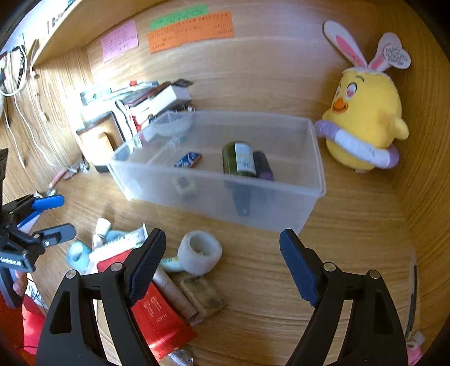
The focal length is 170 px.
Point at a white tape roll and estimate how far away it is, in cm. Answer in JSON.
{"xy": [196, 263], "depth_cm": 13.9}
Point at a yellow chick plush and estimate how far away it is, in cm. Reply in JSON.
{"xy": [363, 121], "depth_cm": 16.5}
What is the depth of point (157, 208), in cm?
23.1
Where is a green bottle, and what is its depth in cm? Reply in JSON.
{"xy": [238, 160], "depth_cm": 20.5}
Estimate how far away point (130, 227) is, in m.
0.210
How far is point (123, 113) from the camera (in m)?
0.301
